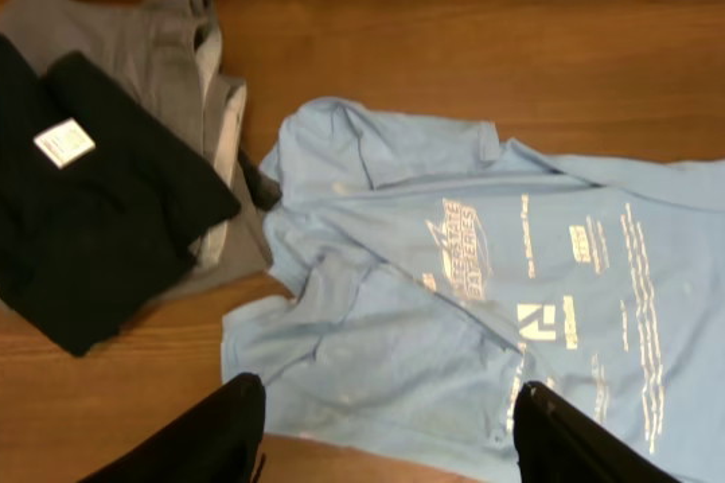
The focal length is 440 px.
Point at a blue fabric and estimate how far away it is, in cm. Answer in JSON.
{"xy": [494, 265], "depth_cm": 47.6}
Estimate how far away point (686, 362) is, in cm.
47.1
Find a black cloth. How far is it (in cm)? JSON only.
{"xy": [78, 233], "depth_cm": 35.8}
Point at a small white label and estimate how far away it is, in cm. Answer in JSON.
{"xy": [63, 140], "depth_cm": 35.6}
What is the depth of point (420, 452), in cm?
43.6
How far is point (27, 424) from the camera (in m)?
0.42
